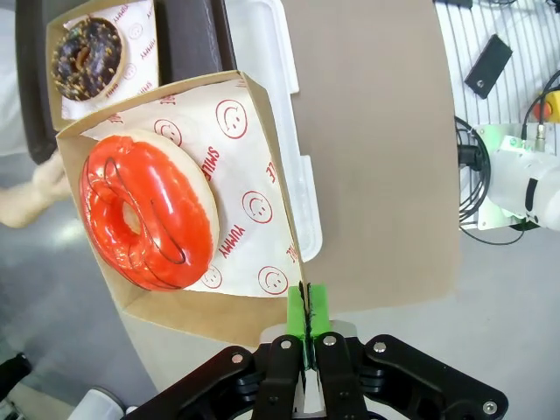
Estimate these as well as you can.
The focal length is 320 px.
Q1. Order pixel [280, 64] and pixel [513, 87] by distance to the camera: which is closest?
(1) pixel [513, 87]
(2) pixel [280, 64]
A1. 2

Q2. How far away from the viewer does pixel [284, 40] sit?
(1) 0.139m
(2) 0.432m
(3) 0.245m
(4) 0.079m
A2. 2

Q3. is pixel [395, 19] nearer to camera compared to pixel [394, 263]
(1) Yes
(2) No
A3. 1

